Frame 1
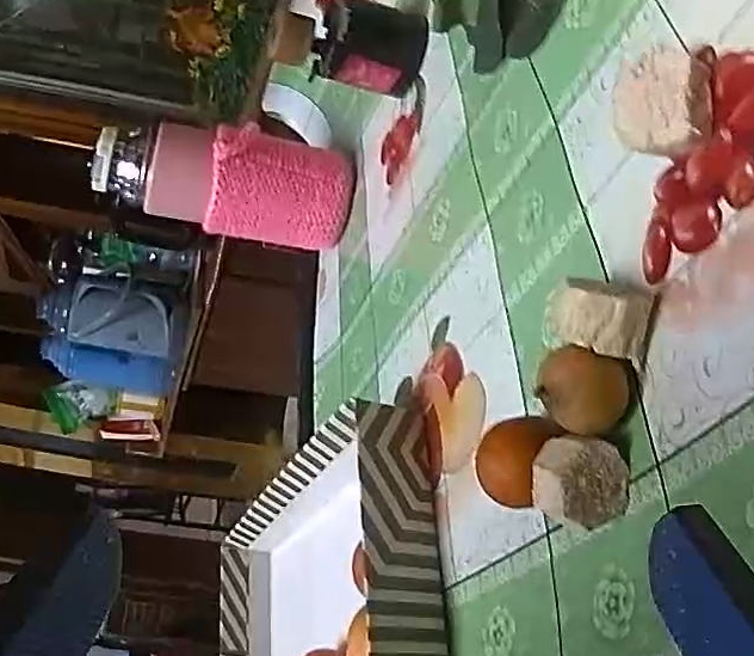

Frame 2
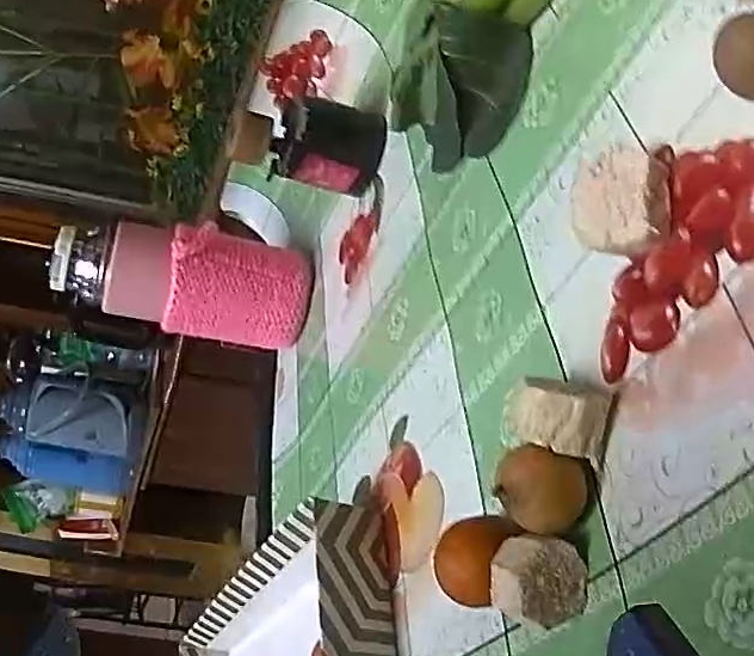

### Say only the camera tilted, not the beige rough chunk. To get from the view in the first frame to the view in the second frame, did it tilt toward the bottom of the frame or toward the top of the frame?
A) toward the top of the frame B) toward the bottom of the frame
A)

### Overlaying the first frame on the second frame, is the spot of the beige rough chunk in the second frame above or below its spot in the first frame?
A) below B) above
A)

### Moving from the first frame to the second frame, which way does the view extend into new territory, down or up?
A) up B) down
A)

